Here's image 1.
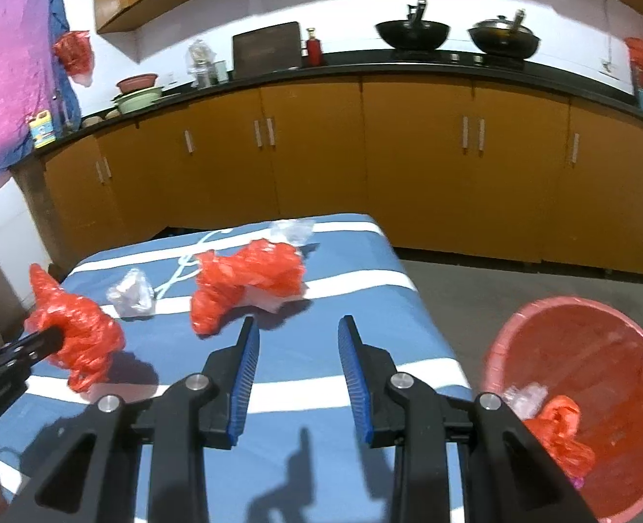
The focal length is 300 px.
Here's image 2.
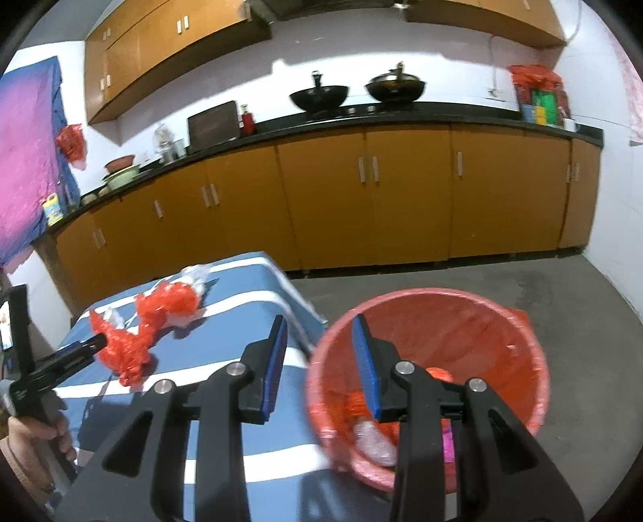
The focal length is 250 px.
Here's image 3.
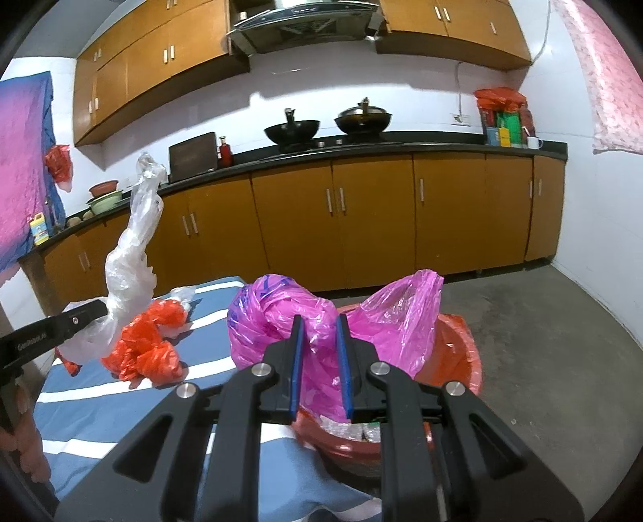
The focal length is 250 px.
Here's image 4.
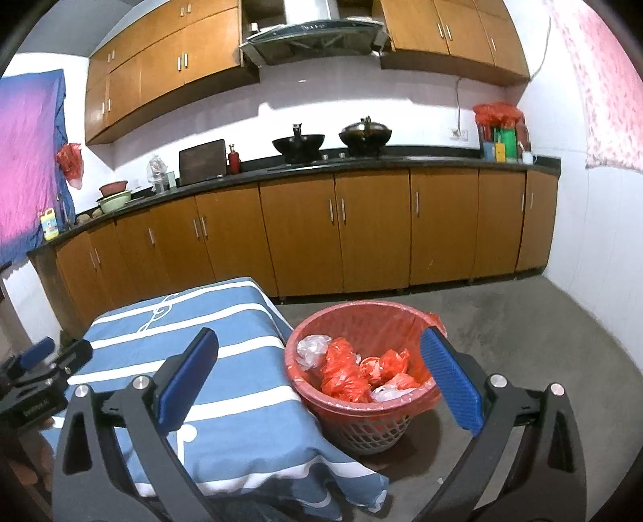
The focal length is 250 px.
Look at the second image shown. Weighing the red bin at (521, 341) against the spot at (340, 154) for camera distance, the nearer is the red bin at (521, 341).
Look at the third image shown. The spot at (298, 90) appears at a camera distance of 135.2cm.
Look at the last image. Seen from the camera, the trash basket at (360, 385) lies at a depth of 34.4cm.
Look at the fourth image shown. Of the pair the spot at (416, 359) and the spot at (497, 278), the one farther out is the spot at (497, 278).
